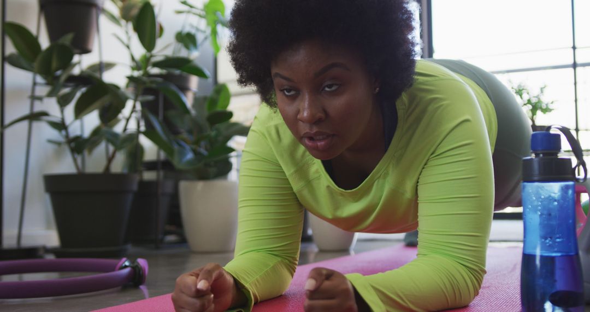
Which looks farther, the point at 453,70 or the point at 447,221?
the point at 453,70

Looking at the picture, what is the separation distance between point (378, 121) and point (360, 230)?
31cm

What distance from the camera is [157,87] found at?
8.67 feet

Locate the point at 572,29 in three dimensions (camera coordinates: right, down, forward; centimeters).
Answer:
(148, -67, 299)

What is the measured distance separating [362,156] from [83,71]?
1.85 meters

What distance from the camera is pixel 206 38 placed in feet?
10.8

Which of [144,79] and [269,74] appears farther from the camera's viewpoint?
[144,79]

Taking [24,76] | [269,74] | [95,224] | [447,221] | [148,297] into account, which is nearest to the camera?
[447,221]

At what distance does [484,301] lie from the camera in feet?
3.55

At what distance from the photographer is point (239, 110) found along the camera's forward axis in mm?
4145

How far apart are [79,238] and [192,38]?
4.10 feet

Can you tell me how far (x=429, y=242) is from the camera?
3.01ft

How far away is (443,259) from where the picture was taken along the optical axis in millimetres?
882

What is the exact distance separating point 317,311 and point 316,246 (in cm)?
221

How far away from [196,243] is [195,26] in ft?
6.08

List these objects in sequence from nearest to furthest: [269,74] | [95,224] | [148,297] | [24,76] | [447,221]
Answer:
[447,221], [269,74], [148,297], [95,224], [24,76]

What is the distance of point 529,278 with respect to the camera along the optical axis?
783 millimetres

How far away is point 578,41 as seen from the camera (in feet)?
9.87

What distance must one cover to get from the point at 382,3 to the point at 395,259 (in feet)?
4.21

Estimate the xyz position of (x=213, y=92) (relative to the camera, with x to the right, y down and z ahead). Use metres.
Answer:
(-0.42, -0.33, 2.91)

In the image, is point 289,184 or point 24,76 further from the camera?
point 24,76

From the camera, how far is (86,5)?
8.76 feet

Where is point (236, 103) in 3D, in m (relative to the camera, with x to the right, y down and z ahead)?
(-0.44, -0.39, 4.20)
